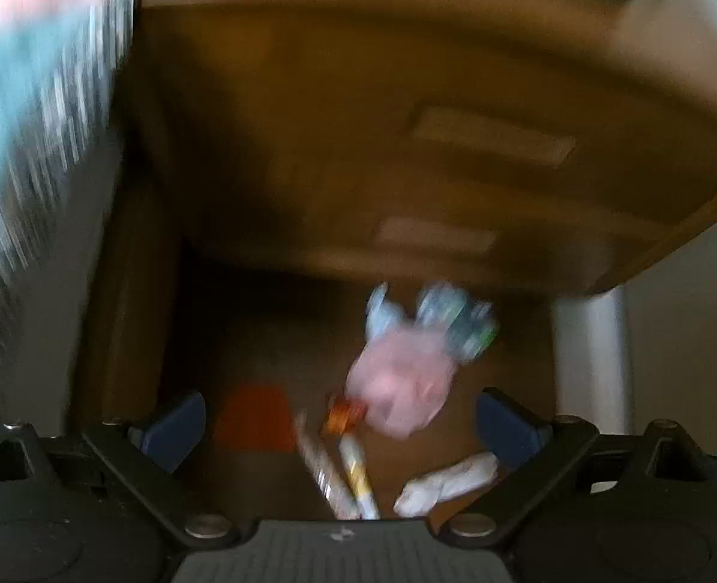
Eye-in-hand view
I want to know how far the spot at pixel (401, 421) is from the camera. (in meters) About 0.464 m
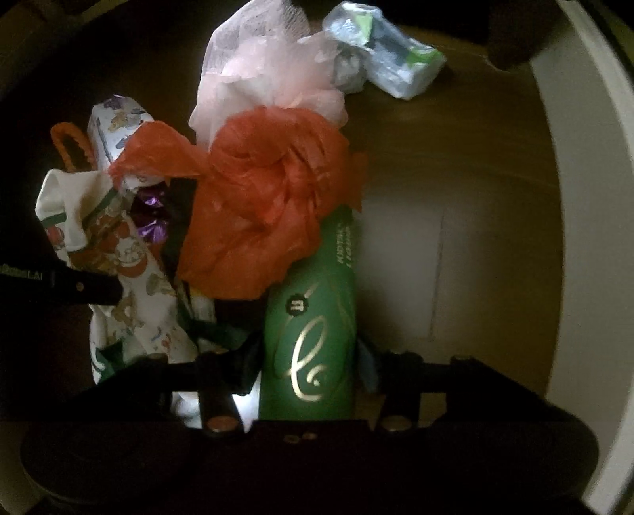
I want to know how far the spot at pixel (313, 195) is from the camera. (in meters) About 0.108 m
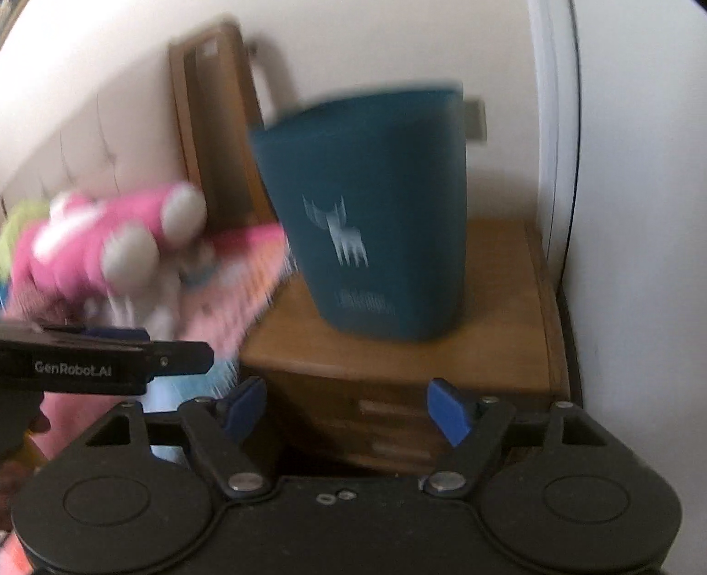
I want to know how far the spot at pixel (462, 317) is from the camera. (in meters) About 0.413 m
